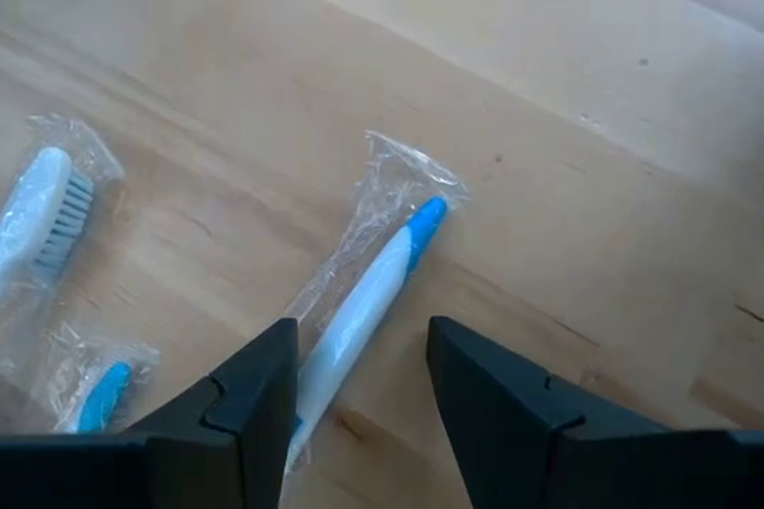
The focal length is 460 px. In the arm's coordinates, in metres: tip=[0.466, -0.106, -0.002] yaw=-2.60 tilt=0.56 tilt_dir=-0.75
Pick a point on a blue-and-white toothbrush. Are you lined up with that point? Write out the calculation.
Blue-and-white toothbrush: pixel (326, 368)
Spot straight below the gripper: (371, 332)
Error right in the image ~ -0.011 m
Error up in the image ~ -0.009 m
Image right, in the arm's axes = (cos(yaw), sin(yaw)) = (cos(-2.60), sin(-2.60)) = (-0.857, -0.516)
Image up, in the arm's axes = (-sin(yaw), cos(yaw)) = (0.516, -0.857)
Move = error right * image right + error up * image up = -0.011 * (-0.857, -0.516) + (-0.009) * (0.516, -0.857) = (0.005, 0.013) m
New position = tip + move = (0.466, -0.106) + (0.005, 0.013) = (0.471, -0.093) m
Length of the move = sqrt(0.005**2 + 0.013**2) = 0.014 m
Lined up (within 0.02 m)? 0.014 < 0.02, so yes
